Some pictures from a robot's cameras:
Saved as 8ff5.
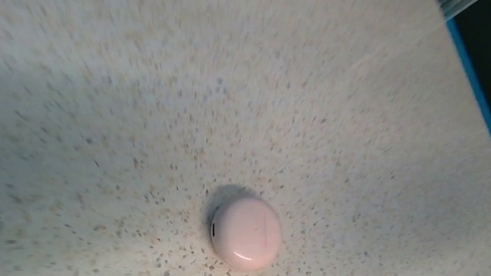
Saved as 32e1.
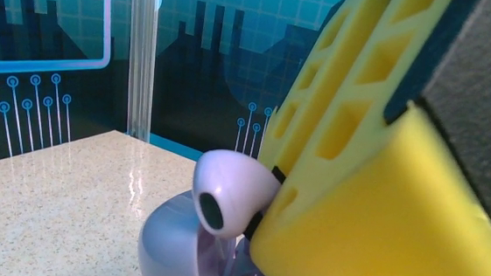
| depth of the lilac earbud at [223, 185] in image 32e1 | 6 cm |
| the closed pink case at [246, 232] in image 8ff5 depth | 22 cm |
